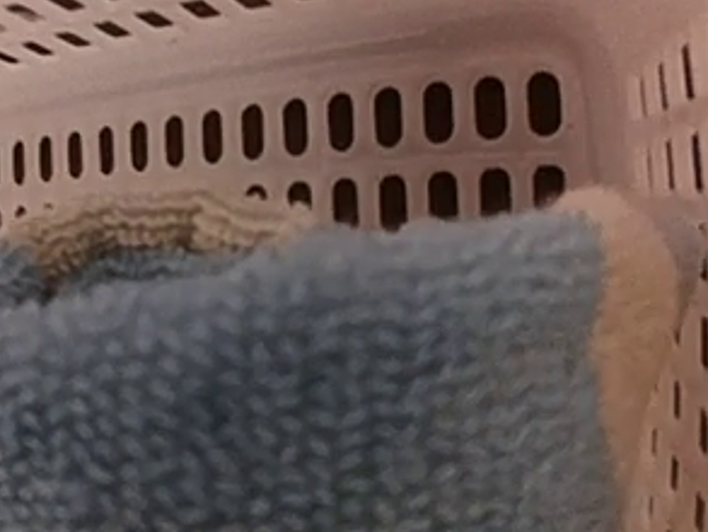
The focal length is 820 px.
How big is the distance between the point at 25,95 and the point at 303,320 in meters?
0.14

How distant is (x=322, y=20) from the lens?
5.69 inches

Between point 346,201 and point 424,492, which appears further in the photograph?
point 346,201

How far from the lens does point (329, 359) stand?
0.06 meters

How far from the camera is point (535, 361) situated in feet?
0.22

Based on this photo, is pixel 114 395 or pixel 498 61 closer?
pixel 114 395

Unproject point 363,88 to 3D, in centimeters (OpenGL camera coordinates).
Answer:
(0.2, 3.3, -15.2)

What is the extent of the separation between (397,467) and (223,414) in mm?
15

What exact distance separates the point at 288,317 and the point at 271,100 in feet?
0.34

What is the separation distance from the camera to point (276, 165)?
0.525ft

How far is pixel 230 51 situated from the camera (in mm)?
157

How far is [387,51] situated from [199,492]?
0.10 metres

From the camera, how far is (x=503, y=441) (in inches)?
2.65

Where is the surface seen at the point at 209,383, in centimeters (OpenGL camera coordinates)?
(-1.1, -0.9, -6.3)

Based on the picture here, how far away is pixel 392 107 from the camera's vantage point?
15.0cm

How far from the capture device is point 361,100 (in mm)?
152

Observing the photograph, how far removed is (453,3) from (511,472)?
9.3 centimetres

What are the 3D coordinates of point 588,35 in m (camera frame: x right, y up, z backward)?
(0.040, 0.039, -0.133)

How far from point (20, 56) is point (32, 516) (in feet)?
0.43

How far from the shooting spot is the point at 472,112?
0.14 metres
